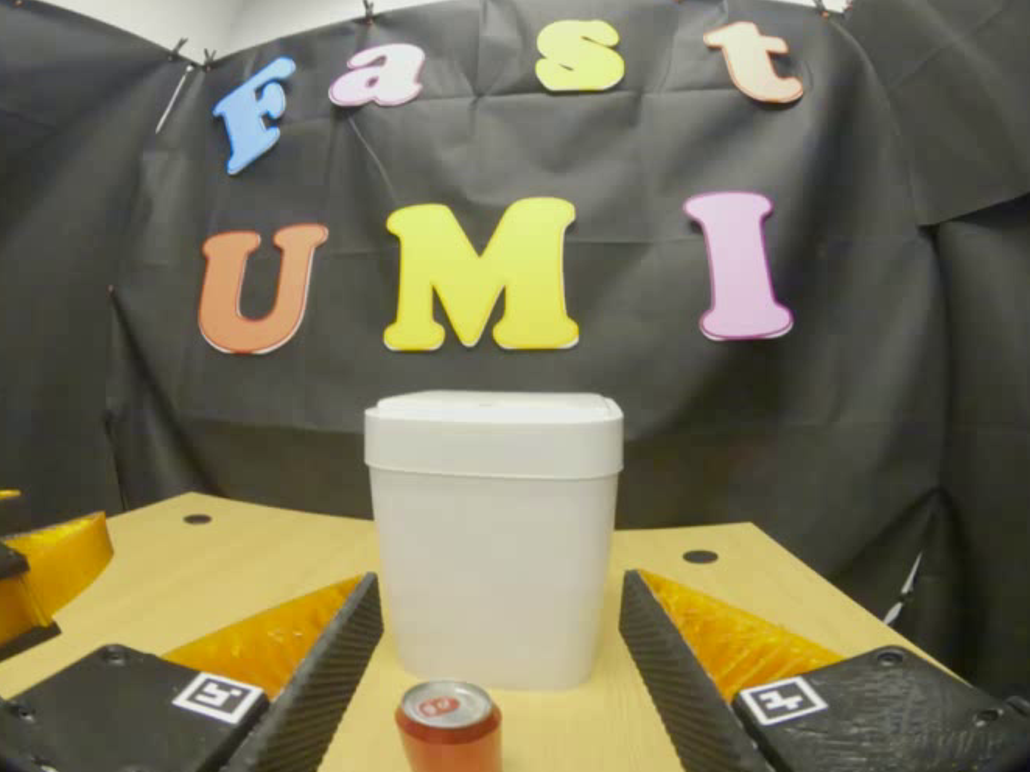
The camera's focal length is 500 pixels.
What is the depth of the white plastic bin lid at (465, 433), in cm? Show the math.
True span ≈ 19.7 cm
Edge pixels: (364, 431), (621, 437)
Apparent span = √((621 − 364)² + (437 − 431)²) = 257 px
Distance = focal length × true span / apparent span = 500 × 19.7 / 257 = 38.3 cm
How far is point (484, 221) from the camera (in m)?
0.89
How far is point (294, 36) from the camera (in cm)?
97.9
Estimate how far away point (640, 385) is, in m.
0.83
